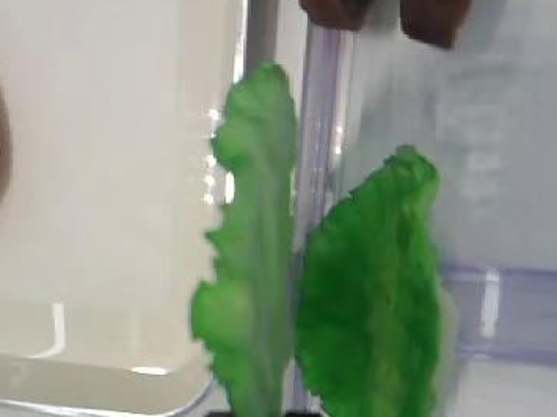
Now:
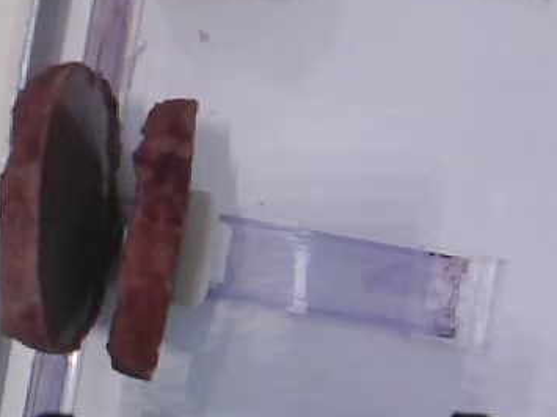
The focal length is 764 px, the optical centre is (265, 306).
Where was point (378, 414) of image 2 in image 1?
out of view
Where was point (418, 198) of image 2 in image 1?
out of view
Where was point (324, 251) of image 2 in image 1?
out of view
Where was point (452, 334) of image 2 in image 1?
out of view
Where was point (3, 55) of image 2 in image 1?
out of view
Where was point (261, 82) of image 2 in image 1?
out of view
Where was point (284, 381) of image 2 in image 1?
out of view
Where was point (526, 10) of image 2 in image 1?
out of view
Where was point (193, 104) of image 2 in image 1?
out of view
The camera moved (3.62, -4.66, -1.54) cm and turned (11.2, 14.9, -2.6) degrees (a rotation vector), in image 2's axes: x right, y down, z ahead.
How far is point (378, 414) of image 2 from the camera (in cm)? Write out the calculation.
Same point in image 1: out of view, so can't triangulate
Estimated depth: about 31.7 cm
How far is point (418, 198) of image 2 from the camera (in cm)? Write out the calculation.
Same point in image 1: out of view, so can't triangulate
Estimated depth: about 31.5 cm
